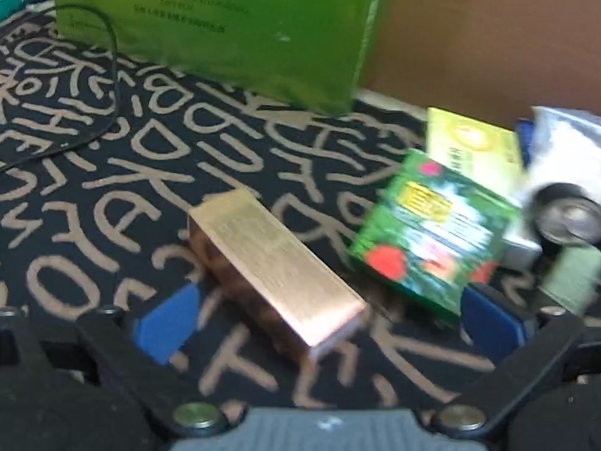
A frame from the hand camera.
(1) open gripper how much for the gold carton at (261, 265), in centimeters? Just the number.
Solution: 3.6
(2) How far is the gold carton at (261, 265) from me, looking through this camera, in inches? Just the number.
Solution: 7.1
